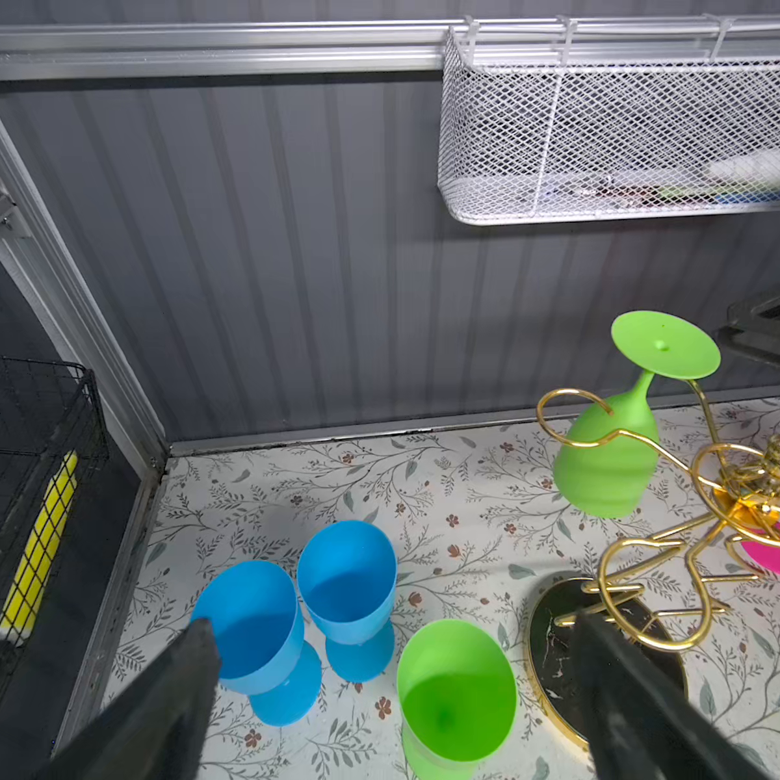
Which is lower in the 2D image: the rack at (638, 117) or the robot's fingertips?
The robot's fingertips are lower in the 2D image.

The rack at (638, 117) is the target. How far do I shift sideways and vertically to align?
To point right at the rack at (638, 117), I need to shift 20.3cm right and 11.4cm up.

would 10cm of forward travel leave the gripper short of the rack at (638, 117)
yes

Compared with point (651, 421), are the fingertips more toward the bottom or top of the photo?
The fingertips are nearer the bottom of the photo than point (651, 421).

